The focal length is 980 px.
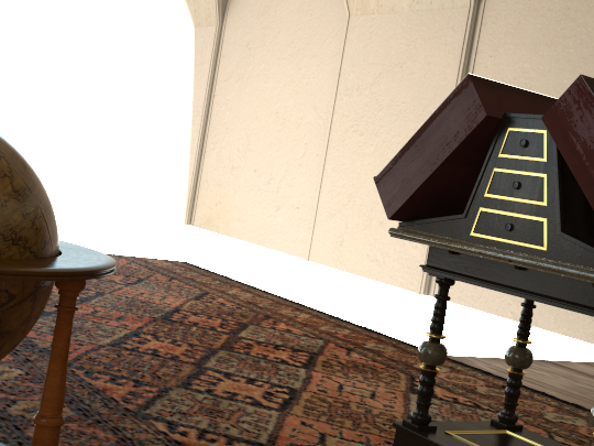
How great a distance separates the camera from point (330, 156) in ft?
53.9

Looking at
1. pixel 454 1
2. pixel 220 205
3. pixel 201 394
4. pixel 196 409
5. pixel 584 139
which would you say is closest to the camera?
pixel 584 139

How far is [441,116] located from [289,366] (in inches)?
113

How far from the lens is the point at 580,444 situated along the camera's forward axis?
5913 mm

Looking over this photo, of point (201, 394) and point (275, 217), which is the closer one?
point (201, 394)

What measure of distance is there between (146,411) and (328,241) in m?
11.1

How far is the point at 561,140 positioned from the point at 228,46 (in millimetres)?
16708

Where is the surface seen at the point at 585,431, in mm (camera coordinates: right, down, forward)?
(1919, 1383, 6331)

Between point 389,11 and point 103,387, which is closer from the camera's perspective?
point 103,387

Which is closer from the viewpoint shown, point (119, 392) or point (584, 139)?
point (584, 139)

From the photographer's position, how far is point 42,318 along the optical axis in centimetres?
728

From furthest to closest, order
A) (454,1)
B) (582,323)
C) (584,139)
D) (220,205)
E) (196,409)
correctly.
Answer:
(220,205)
(454,1)
(582,323)
(196,409)
(584,139)

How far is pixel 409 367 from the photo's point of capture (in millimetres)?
7695

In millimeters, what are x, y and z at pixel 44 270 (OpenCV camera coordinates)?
(-707, 134, 2807)

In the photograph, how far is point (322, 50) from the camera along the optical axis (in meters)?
17.2

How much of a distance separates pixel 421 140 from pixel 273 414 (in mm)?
1812

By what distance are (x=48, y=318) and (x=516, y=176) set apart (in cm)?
423

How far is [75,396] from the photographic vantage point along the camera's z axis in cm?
521

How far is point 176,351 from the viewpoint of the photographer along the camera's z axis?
6849 millimetres

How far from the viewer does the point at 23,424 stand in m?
4.57

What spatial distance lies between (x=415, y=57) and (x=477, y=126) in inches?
418

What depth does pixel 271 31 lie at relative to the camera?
1877cm

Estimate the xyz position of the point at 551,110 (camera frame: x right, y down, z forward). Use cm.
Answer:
(107, -47, 405)
